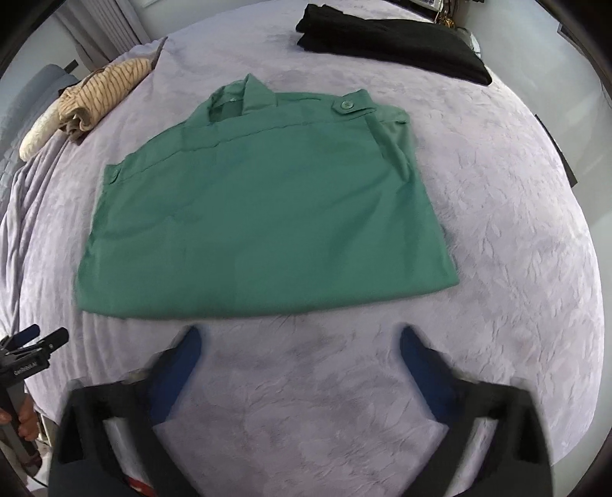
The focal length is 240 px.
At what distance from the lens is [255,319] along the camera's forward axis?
0.729 ft

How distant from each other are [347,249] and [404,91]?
301 millimetres

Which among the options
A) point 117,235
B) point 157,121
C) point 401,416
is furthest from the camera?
point 157,121

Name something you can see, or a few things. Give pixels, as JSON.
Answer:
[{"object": "folded black garment", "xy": [394, 50]}]

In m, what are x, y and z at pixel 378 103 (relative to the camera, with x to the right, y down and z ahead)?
(0.111, -0.230, 0.278)

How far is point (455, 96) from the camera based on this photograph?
0.883 feet

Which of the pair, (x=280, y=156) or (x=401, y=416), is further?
(x=280, y=156)

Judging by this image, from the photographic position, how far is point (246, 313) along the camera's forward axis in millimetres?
218

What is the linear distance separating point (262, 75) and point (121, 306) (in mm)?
442

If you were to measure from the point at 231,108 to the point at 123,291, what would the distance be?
0.30 m

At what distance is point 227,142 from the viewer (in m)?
0.27

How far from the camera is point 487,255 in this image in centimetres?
20.2

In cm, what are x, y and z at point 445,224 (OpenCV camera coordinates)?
(15.3, -3.7, 21.8)

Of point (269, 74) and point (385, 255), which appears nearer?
point (385, 255)

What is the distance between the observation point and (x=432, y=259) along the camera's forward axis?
7.96 inches

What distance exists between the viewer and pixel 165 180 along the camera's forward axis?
27.5cm

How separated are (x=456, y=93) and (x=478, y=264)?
31.9 cm

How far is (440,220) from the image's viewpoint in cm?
21.9
